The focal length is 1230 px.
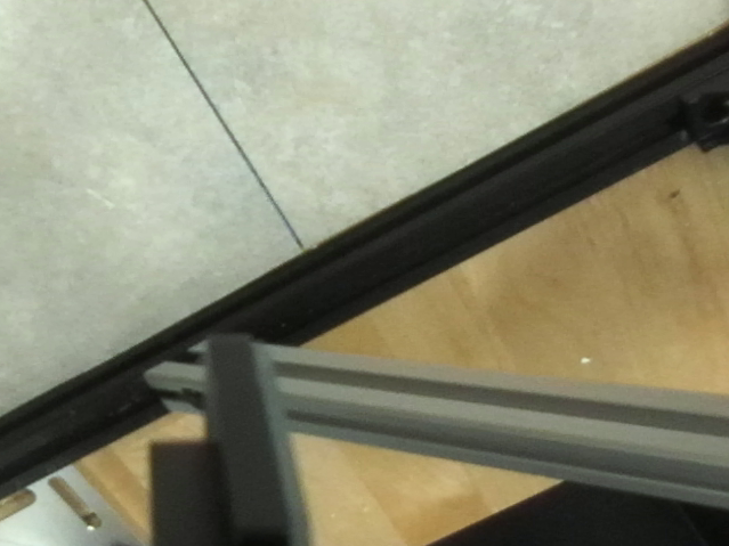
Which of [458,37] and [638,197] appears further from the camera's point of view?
[638,197]

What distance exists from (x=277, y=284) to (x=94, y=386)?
7.2 centimetres

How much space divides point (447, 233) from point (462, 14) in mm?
67

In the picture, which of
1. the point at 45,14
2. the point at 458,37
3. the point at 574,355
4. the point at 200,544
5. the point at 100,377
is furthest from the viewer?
the point at 574,355

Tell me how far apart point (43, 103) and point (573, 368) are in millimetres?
213

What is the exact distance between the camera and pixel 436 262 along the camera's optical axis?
0.40 meters

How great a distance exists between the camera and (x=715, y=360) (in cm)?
47.1

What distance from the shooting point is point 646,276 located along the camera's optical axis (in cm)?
44.6

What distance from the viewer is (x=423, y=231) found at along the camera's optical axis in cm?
39.8

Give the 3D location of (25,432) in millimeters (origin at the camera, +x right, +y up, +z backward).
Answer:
(-116, -55, -410)

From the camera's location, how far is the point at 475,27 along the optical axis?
1.251ft

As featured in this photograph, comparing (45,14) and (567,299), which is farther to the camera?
(567,299)

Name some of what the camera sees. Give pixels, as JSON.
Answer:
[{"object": "metal bar", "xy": [610, 443]}]

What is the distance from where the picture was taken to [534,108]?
0.40 meters

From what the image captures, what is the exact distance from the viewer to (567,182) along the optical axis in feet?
1.30

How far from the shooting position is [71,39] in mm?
355

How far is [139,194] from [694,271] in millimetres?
195

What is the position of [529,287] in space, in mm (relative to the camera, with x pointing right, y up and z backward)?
(55, -6, -437)
